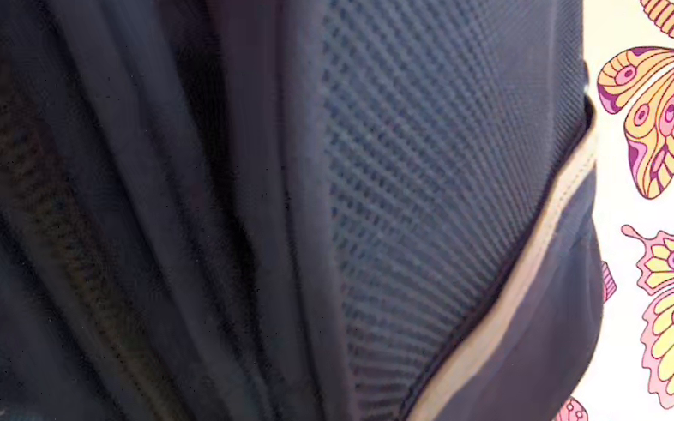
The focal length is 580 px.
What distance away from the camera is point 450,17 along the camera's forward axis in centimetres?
8.1

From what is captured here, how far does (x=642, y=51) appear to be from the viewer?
0.692m

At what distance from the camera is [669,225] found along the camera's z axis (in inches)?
27.02

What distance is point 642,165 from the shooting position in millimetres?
695

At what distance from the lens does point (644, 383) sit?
70.0cm

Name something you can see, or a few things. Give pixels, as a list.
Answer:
- mesh side pocket (436, 63)

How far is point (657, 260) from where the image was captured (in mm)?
692

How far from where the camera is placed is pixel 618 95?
703mm
